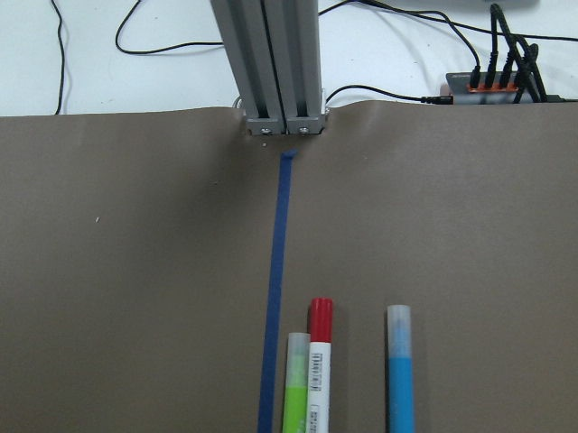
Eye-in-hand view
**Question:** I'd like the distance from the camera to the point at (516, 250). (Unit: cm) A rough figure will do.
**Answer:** Looks like 31 cm.

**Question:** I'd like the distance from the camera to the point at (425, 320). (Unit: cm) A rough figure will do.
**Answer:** Looks like 30 cm.

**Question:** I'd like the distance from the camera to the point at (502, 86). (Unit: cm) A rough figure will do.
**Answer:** Looks like 45 cm.

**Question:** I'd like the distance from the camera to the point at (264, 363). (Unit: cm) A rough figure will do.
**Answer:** Looks like 30 cm.

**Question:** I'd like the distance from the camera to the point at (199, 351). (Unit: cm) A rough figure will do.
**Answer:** Looks like 31 cm.

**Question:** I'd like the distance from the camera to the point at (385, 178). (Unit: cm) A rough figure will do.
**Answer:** Looks like 34 cm.

